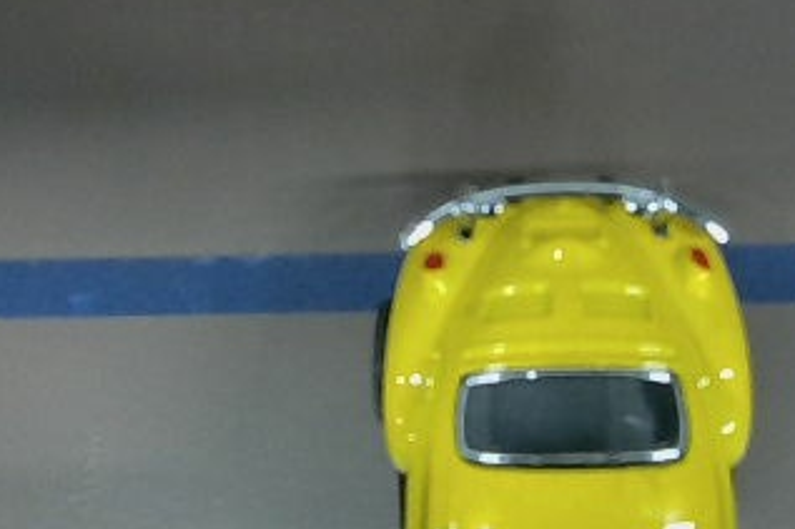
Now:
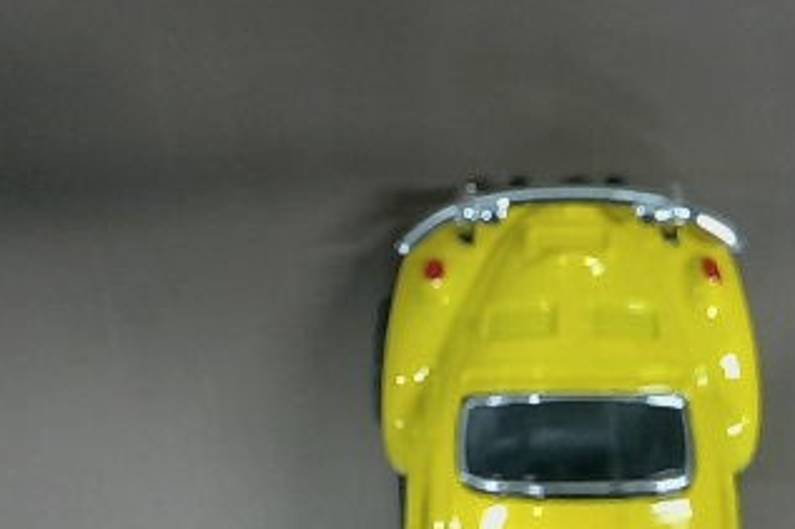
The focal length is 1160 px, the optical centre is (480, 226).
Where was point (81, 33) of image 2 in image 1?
out of view
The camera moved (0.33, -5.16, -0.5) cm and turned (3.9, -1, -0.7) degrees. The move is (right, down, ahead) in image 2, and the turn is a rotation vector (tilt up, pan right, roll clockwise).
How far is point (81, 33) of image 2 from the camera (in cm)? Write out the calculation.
Match in image 1: out of view, so can't triangulate
Depth ~ 14.5 cm
